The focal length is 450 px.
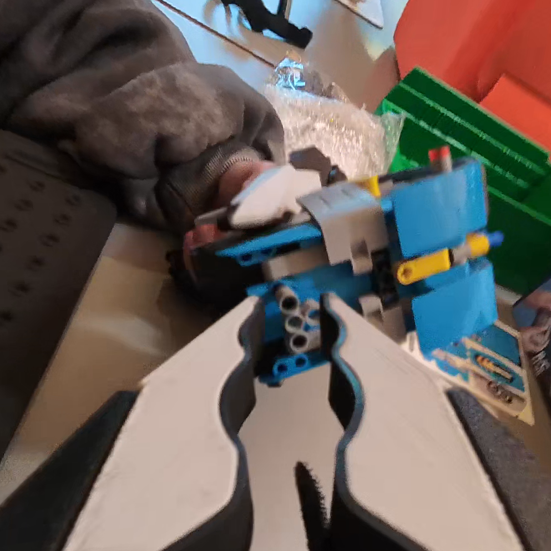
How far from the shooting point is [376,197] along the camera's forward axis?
6.97 inches

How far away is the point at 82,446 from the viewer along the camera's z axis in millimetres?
79

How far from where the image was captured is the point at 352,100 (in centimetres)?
71.6

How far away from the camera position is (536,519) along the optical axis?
0.199 feet

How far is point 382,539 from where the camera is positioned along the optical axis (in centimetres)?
6.1

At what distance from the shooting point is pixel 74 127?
0.346m

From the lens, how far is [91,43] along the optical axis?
37.6cm
